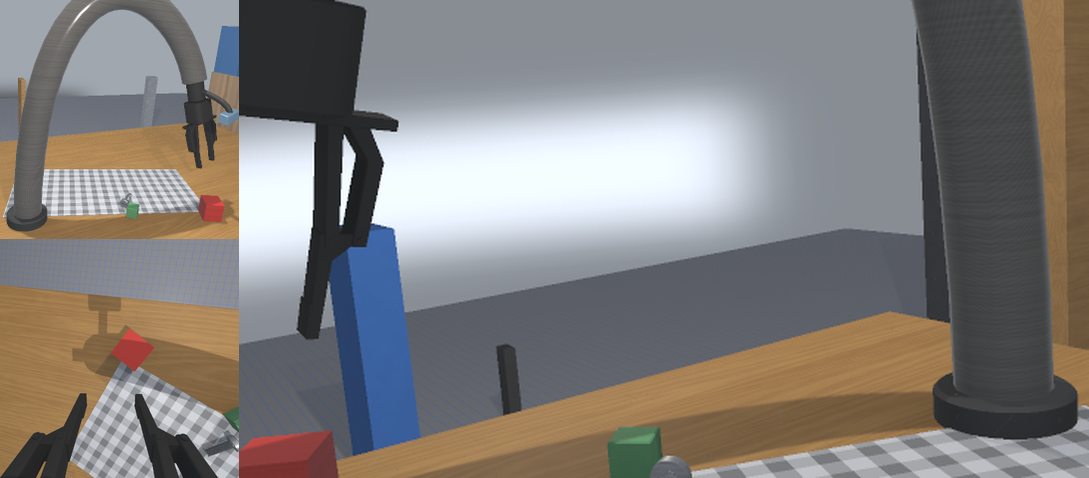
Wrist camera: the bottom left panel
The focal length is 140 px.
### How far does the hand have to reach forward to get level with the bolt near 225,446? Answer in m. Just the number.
0.051

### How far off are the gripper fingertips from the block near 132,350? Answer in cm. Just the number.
9.3

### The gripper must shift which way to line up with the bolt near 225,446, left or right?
right

